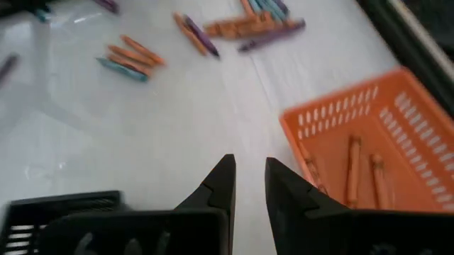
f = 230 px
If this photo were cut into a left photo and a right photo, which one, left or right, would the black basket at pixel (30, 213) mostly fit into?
left

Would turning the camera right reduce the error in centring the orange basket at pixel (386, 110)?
yes

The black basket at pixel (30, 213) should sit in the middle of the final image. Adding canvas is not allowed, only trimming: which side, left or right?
right

